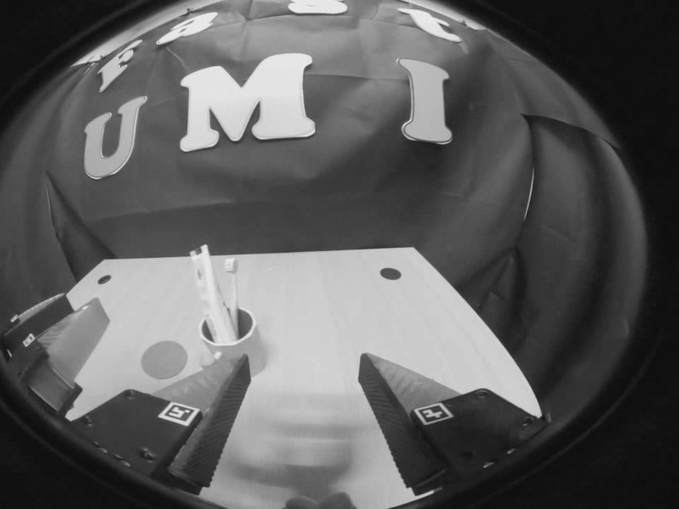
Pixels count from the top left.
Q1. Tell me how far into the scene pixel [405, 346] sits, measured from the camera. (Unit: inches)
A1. About 13.6 inches.

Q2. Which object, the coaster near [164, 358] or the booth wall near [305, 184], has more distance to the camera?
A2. The booth wall.

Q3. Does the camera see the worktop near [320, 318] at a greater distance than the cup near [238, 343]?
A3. Yes.

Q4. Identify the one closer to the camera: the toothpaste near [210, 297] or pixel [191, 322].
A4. The toothpaste near [210, 297].

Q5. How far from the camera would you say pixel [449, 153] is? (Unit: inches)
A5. About 19.6 inches.

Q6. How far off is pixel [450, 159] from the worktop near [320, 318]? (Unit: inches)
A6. About 21.8 inches.

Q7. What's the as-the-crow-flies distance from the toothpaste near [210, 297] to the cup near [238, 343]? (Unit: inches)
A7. About 3.0 inches.

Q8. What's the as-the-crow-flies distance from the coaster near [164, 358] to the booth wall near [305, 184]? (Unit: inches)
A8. About 20.0 inches.

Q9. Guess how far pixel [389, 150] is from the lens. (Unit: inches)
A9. About 19.1 inches.

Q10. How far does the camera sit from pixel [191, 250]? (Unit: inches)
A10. About 22.1 inches.

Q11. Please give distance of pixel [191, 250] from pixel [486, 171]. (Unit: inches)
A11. About 36.3 inches.

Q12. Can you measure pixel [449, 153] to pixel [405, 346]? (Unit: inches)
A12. About 21.1 inches.

